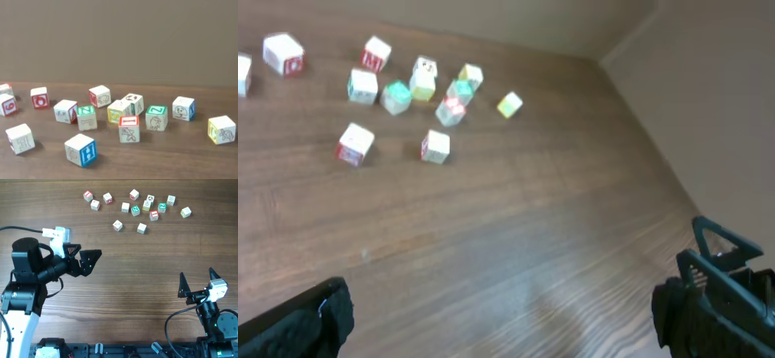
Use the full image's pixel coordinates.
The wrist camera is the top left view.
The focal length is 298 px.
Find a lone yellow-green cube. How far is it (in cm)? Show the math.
Pixel: (221, 129)
Opposite edges: (208, 132), (236, 127)
Apparent size = sqrt((236 - 208)**2 + (132 - 127)**2) = 28 px
Physical size ~ 4.1 cm
Depth = focal length * physical size / apparent size = 298 * 4.1 / 28 = 43.6 cm
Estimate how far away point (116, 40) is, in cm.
62.0
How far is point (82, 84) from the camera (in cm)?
67.2
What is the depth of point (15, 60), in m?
0.687
